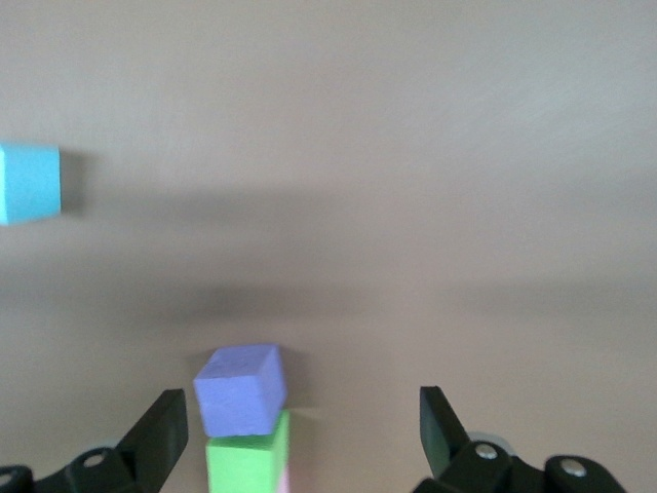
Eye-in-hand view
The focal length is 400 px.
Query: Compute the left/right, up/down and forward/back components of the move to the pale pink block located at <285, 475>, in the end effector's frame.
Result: left 0.035m / down 0.207m / forward 0.230m
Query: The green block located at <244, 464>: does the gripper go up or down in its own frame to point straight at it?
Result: down
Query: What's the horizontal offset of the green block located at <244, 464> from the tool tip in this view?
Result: left 0.065m
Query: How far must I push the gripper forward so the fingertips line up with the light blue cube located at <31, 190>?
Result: ~0.184m
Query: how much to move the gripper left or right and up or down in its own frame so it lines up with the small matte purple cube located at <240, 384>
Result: left 0.063m / down 0.073m
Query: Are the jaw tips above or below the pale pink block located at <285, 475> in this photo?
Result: above
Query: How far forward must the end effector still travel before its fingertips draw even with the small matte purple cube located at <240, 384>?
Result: ~0.161m
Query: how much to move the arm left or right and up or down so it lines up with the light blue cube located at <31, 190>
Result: left 0.242m / up 0.088m
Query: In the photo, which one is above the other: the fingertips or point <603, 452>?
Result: the fingertips
